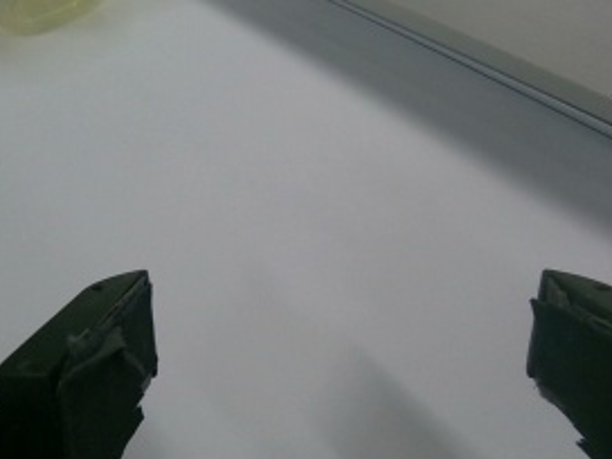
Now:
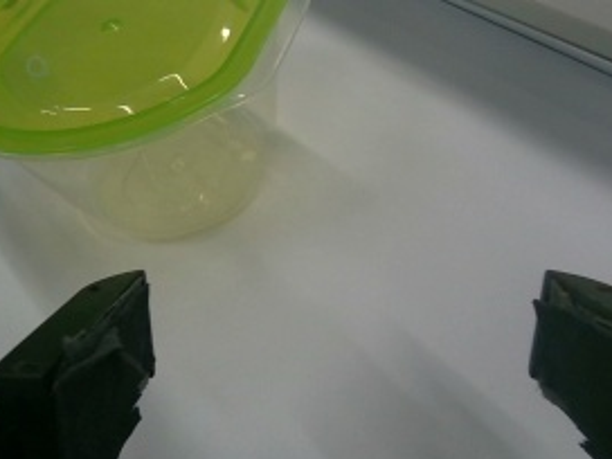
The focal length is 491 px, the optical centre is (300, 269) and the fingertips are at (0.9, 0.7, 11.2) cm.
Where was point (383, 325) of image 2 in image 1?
[368, 339]
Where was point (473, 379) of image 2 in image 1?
[451, 390]
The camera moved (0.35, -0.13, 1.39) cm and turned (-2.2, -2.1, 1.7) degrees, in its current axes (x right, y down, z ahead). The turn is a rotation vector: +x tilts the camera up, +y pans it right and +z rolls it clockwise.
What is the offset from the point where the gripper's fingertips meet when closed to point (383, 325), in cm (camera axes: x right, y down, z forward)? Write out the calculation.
In image 1: (368, 339)
Lens distortion: small
Without the rotation = (368, 339) rotated by (2.2, 2.1, -1.7) degrees = (388, 318)
Shift in y = 318 - 325 = -7 px, too small to triangulate
Depth ≈ 14.7 cm
Right of the camera = (x - centre x) · depth / focal length = (383 - 300) · 14.7 / 491 = 2.5 cm
Down from the camera = (y - centre y) · depth / focal length = (325 - 269) · 14.7 / 491 = 1.7 cm
Offset = (right, down, depth) - fingertips = (2.5, 1.7, 14.7) - (0.9, 0.7, 11.2) = (1.6, 1.0, 3.5) cm
Would closing now pinch that exact spot? no
